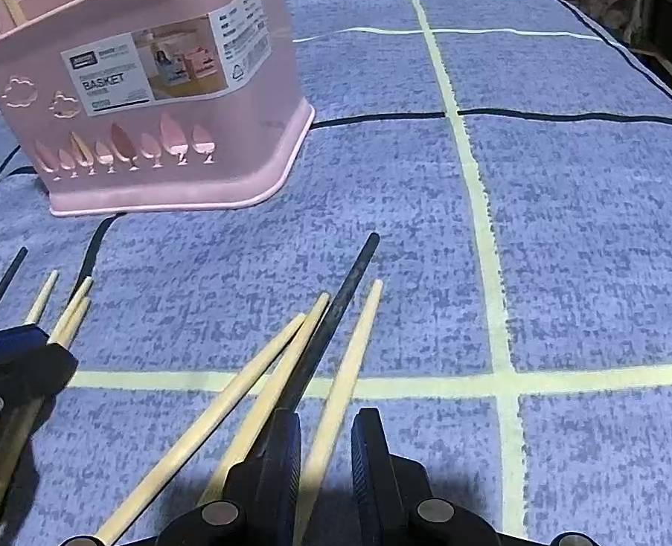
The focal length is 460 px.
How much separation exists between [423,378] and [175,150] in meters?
0.141

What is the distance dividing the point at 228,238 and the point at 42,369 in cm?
9.1

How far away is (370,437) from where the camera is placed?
102 mm

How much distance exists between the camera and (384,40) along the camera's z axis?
31.9 cm

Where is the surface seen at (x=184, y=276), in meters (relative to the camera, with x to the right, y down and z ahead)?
(-0.059, 0.001, 0.173)

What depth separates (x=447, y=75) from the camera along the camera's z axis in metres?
0.266

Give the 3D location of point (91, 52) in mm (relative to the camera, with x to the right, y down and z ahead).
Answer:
(-97, -92, 151)

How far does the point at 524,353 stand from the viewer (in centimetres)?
13.3

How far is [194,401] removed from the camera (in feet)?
0.447

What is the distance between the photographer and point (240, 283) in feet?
0.545

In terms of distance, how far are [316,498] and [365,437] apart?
0.087 ft

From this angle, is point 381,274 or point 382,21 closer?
point 381,274

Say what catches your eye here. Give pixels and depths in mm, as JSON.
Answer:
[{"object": "black chopstick", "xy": [333, 317], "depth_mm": 152}]

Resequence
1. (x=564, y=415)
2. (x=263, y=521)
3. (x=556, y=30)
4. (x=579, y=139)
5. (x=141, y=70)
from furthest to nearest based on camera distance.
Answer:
(x=556, y=30)
(x=579, y=139)
(x=141, y=70)
(x=564, y=415)
(x=263, y=521)

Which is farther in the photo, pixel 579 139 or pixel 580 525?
pixel 579 139

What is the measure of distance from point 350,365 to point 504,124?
0.513ft

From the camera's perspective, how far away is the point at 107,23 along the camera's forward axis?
0.461ft

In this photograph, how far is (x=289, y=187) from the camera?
0.201 m
